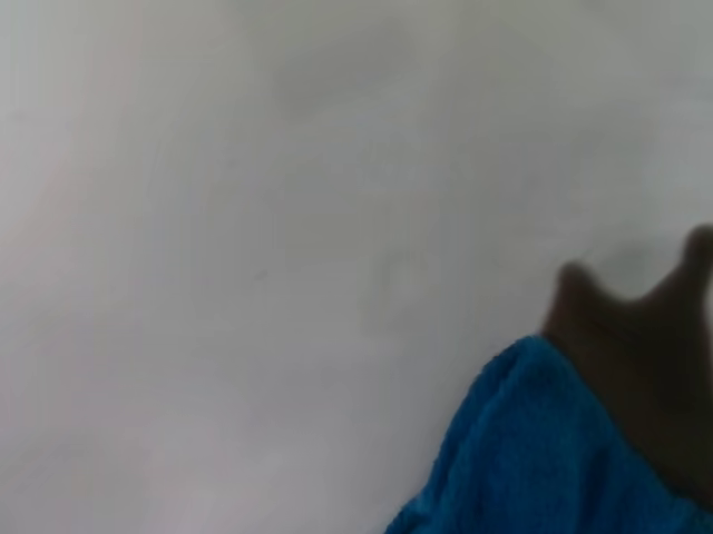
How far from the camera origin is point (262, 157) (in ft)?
0.757

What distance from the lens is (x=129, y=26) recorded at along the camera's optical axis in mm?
243

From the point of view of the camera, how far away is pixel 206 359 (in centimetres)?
22.4

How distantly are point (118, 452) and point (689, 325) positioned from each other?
0.602 ft

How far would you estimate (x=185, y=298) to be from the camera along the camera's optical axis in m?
0.227

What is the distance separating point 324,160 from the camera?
228mm

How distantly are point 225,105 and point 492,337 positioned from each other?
0.121m

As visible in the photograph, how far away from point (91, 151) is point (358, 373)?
12.1 centimetres

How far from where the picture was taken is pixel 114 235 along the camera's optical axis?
232 millimetres

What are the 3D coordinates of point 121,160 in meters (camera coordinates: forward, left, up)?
(0.237, 0.084, 0.038)

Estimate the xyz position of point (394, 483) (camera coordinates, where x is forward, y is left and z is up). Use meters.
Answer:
(0.215, -0.010, -0.068)

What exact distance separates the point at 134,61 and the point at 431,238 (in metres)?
0.123

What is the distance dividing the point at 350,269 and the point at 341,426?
5.1 centimetres

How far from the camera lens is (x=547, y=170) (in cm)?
21.6

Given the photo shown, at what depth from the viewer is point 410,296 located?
219 mm

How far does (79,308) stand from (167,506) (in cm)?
7.2

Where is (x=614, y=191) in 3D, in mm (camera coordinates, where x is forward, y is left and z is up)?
(212, -78, 24)

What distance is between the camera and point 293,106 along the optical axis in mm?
231
